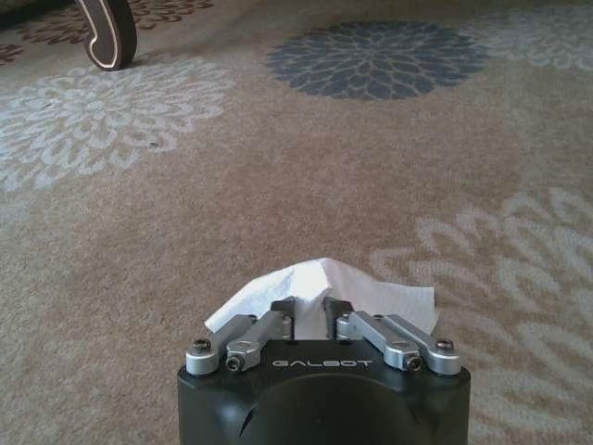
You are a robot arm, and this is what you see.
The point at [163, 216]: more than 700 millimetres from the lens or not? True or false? false
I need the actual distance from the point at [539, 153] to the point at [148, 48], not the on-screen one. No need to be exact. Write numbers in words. seven hundred fifty-one millimetres
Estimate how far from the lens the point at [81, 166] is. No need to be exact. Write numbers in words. four hundred fifty-four millimetres
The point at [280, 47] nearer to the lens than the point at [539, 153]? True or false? false
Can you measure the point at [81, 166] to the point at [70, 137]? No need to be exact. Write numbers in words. ninety-two millimetres
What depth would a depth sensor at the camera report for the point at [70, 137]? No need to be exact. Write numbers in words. five hundred thirteen millimetres
